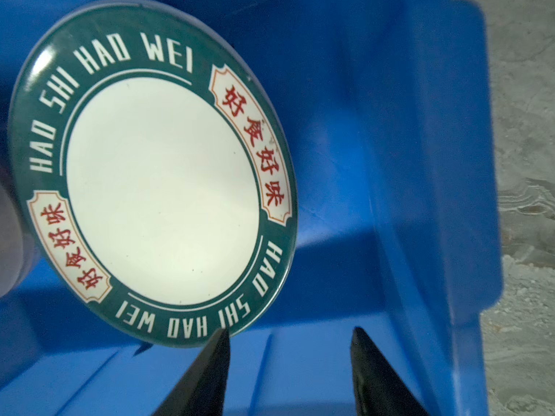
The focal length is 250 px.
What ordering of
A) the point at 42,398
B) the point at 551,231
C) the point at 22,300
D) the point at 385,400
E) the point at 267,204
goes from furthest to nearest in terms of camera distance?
the point at 22,300 → the point at 42,398 → the point at 551,231 → the point at 267,204 → the point at 385,400

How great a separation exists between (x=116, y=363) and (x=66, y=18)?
0.242 meters

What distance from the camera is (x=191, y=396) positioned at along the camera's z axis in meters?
0.064

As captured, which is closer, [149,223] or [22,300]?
[149,223]

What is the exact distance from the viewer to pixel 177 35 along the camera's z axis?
0.379 ft

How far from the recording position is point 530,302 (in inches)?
6.57

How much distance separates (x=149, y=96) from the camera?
5.35 inches

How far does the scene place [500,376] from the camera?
0.602 feet

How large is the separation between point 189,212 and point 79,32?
100 mm

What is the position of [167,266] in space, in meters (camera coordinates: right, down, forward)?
(-0.072, 0.036, 0.166)

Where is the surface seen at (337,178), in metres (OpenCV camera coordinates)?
(0.042, -0.019, 0.168)

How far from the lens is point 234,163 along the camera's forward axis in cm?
13.4

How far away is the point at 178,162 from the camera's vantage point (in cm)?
14.5

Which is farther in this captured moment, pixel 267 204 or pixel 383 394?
pixel 267 204

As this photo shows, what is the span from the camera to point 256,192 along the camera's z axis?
0.133m

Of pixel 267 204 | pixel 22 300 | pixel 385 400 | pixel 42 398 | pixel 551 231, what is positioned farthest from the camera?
pixel 22 300

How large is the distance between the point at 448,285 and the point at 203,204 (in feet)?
0.411

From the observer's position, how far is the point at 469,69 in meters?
0.067

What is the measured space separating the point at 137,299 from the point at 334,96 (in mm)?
185

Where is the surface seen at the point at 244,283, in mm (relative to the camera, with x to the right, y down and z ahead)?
(-19, 42, 148)

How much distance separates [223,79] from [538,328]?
26.3 cm

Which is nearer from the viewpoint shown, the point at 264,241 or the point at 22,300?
the point at 264,241

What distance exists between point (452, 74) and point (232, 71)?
0.088m
